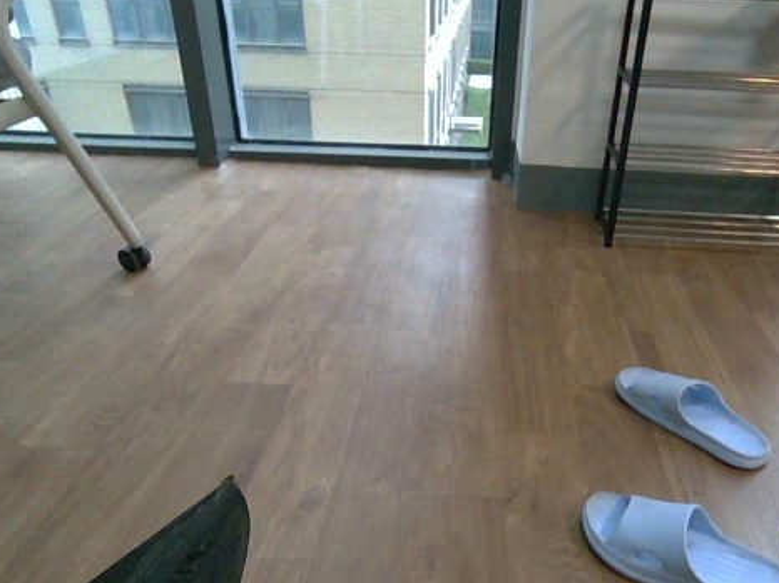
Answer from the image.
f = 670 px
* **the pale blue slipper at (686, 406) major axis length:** 21.9 cm
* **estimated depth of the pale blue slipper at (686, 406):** 88.6 cm
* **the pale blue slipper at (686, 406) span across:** 8.2 cm
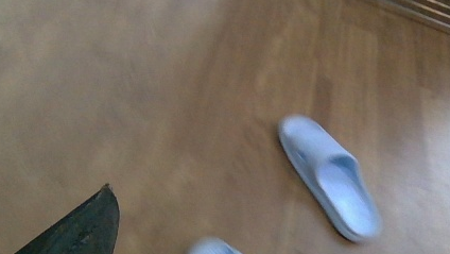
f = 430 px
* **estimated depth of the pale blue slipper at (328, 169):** 72.6 cm
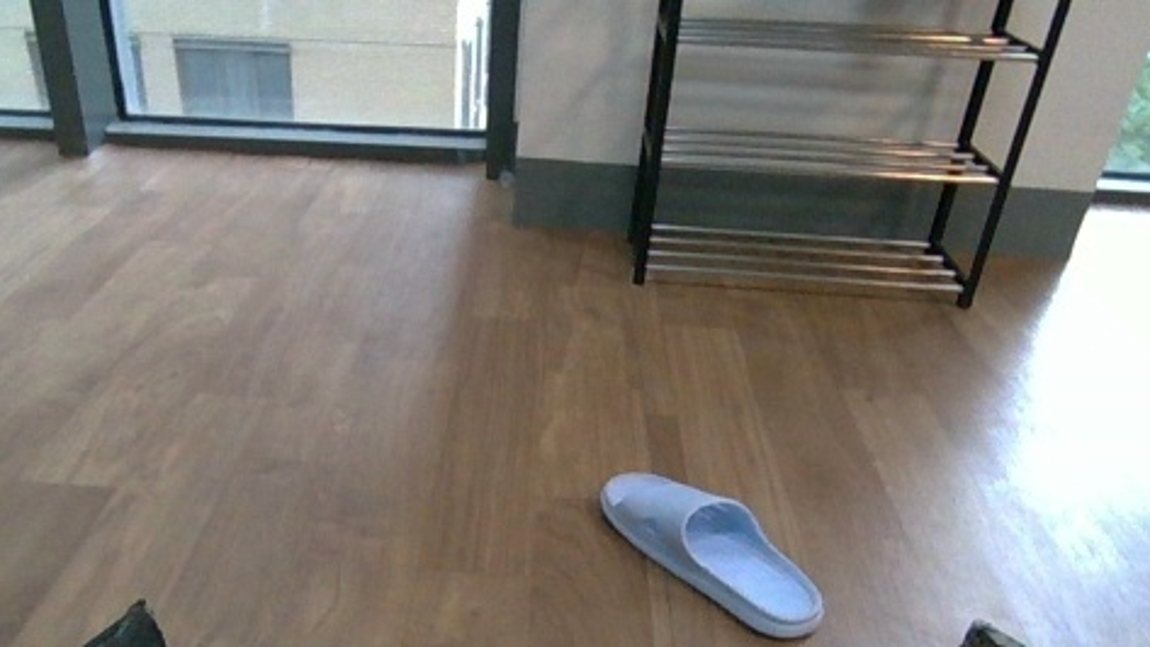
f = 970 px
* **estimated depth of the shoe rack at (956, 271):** 144.7 cm
